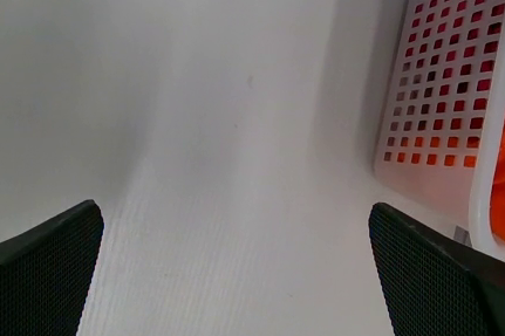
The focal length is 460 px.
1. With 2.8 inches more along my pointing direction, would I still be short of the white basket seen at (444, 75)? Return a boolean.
true
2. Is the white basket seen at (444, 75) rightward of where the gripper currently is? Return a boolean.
true
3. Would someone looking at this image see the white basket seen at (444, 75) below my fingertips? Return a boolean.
false
